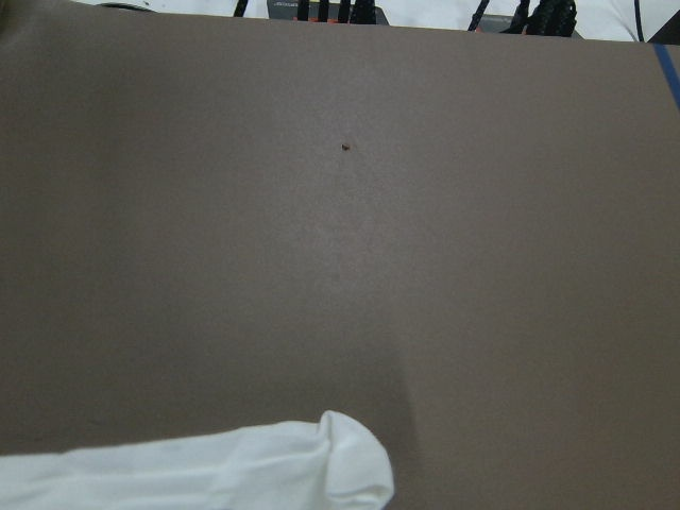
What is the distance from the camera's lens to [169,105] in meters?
0.227

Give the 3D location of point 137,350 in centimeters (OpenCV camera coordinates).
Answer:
(-7.7, 3.6, 18.5)

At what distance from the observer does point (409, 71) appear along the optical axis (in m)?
0.265

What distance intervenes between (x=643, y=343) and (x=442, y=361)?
102 millimetres

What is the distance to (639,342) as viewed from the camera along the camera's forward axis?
0.231 meters

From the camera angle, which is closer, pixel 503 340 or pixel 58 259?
pixel 58 259

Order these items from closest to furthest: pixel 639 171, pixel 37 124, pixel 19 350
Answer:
pixel 19 350 < pixel 37 124 < pixel 639 171

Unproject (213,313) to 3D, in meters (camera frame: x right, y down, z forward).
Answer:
(-0.051, 0.024, 0.196)

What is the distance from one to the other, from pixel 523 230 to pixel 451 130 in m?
0.063

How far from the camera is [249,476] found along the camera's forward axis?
0.534ft

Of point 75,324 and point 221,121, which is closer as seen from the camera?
point 75,324

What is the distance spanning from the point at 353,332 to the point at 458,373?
0.158 ft

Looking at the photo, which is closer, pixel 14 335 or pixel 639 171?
pixel 14 335

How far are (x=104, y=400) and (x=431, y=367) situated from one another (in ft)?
0.416

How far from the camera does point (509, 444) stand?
201 mm

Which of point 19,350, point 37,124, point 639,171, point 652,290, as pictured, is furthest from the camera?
point 639,171

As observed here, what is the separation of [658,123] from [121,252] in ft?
0.988

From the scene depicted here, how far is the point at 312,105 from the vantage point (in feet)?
0.799

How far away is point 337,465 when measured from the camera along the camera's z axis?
0.560 ft

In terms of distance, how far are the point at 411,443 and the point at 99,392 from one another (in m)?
0.119

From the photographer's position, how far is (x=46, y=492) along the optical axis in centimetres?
15.5

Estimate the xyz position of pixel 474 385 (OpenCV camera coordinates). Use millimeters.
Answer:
(56, 56, 207)

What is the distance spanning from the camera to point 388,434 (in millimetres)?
193
